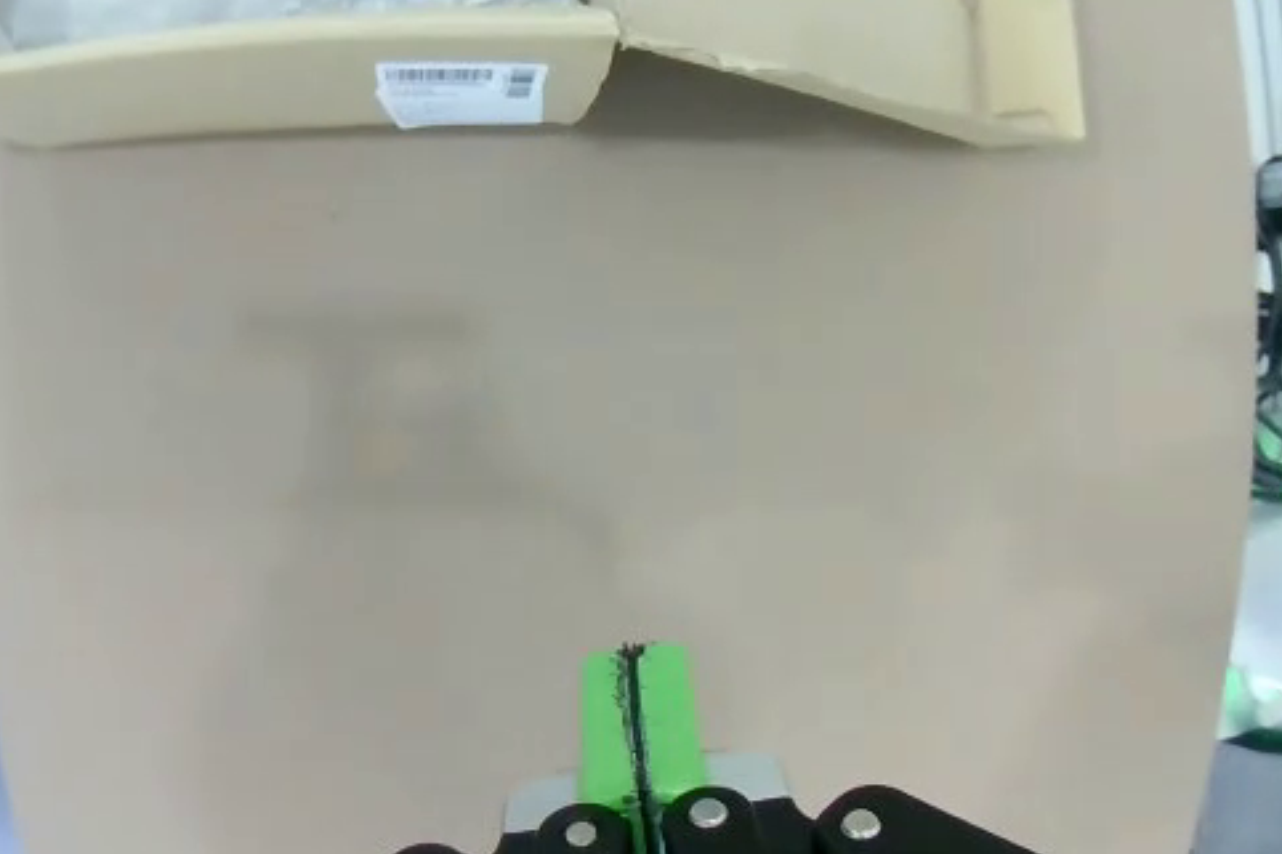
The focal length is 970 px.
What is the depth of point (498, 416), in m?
0.37
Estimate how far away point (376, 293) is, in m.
0.36
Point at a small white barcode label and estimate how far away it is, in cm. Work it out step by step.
Position in the image: (464, 89)
Edge pixels: (376, 95), (543, 95)
Size in pixels = 543 - 376 = 167 px
Real size ≈ 5.2 cm
Depth = focal length · real size / size in pixels = 970 · 5.2 / 167 = 30.2 cm
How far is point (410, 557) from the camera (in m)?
0.37
